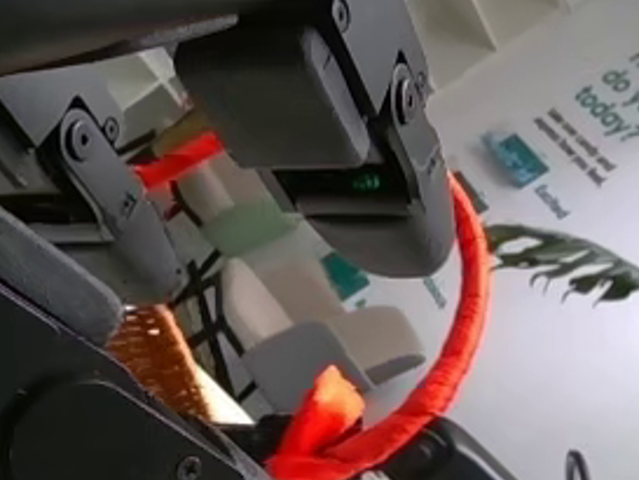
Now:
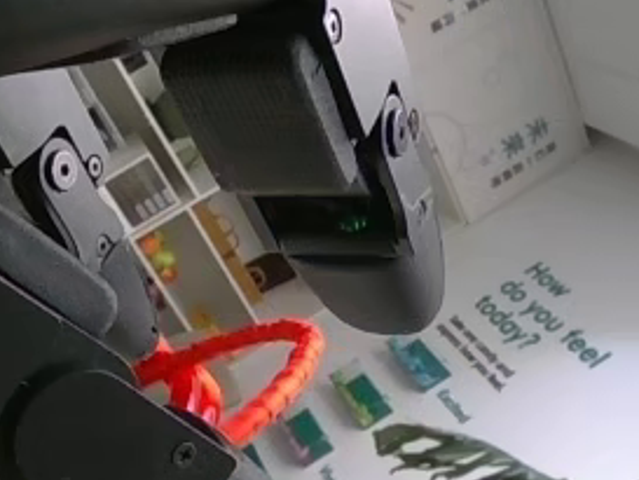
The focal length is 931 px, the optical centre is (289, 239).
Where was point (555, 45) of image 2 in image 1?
out of view
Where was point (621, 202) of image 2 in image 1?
out of view
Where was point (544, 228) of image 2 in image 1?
out of view
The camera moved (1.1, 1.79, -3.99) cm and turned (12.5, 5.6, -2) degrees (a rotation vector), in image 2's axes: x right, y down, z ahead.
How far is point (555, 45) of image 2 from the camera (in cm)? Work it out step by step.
In image 1: out of view, so can't triangulate
Depth: about 418.5 cm
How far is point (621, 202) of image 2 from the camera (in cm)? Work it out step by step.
In image 1: out of view, so can't triangulate
Depth: about 395.3 cm
